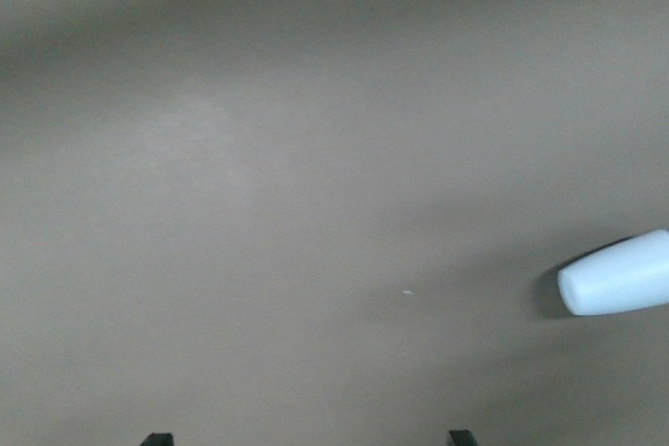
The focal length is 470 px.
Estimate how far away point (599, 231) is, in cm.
51.8
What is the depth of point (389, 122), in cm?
48.6
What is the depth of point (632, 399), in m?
0.57
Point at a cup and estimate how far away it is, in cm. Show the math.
Pixel: (626, 272)
Edge pixels: (616, 243), (633, 309)
Apparent size = sqrt((633 - 616)^2 + (309 - 243)^2) = 68 px
Actual size ≈ 7.0 cm
Depth = focal length * actual size / apparent size = 470 * 7.0 / 68 = 48.4 cm
